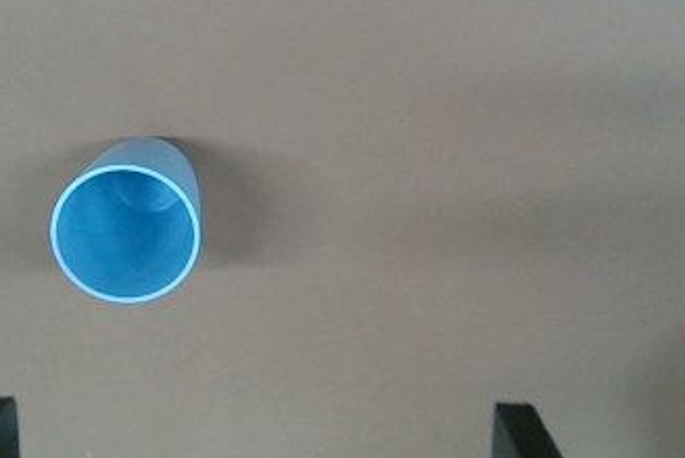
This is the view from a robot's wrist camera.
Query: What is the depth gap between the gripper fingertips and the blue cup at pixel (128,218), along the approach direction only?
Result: 353 millimetres along the approach axis.
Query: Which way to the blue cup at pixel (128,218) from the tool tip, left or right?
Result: Pretty sure it's left.
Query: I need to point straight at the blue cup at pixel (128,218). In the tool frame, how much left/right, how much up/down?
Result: Go 106 millimetres to the left and 39 millimetres down.
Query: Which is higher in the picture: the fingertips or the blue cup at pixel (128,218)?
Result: In the picture, the blue cup at pixel (128,218) appears higher than the fingertips.
